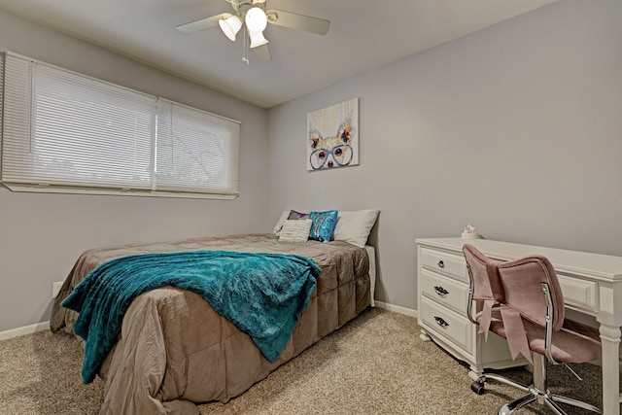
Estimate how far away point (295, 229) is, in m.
2.916
